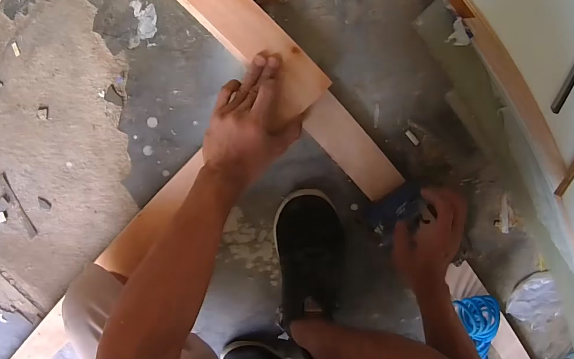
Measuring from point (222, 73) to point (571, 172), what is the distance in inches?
20.00

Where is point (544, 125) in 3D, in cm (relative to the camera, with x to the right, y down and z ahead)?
(34.1, -6.3, 38.8)

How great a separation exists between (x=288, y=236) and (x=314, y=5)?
324mm

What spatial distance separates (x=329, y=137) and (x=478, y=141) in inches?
8.51

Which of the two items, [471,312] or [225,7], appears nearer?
[225,7]

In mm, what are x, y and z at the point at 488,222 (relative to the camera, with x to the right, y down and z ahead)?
(382, 86, 609)

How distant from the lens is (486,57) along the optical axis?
40.1cm

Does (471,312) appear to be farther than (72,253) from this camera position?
Yes

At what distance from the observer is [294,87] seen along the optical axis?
45.7 centimetres

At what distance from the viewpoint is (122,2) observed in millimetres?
423

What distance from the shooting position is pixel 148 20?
1.438 ft

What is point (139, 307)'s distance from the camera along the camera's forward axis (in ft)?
0.914

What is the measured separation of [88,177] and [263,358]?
0.416 metres

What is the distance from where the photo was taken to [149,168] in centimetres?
49.4

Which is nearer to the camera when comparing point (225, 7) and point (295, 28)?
point (225, 7)

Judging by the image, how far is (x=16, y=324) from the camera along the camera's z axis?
539 millimetres

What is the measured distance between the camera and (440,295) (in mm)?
434

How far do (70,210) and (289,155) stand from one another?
353 millimetres

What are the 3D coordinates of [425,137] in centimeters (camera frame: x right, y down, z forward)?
(21.7, -6.3, 53.9)

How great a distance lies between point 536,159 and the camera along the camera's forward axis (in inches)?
17.90

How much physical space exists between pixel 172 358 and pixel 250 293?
30.2 centimetres

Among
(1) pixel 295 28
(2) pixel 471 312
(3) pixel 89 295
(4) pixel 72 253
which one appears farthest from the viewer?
(2) pixel 471 312

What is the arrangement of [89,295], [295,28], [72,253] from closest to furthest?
1. [89,295]
2. [295,28]
3. [72,253]
